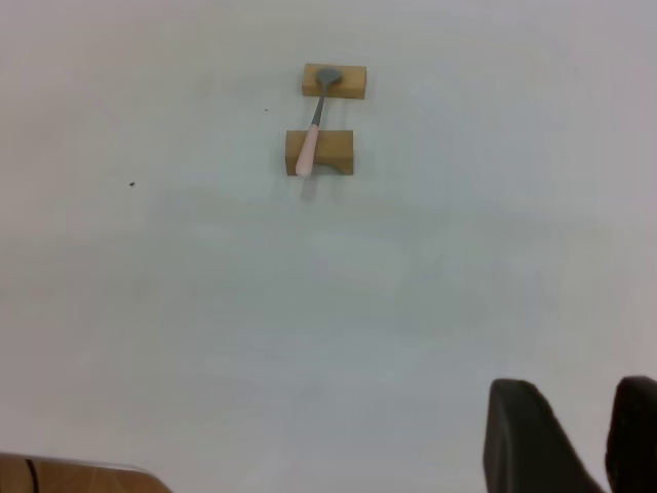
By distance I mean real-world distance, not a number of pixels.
(1) How far does point (325, 255) sit from point (245, 223)? Tell me briefly.
Solution: About 3.0 inches apart.
(2) how far away is point (451, 77) from the camera in this shot
Answer in a sentence.
Solution: I'd say 24.8 inches.
(3) Roughly how far is point (86, 339) from point (451, 77) in the actual scene? Tell me briefly.
Solution: ~16.5 inches
(4) Tell me the distance from the viewpoint to point (252, 403). Tell me briefly.
Solution: Around 18.6 inches.
(5) What's the range from the camera to point (170, 234)? Answer in a sentence.
Solution: It's 21.4 inches away.
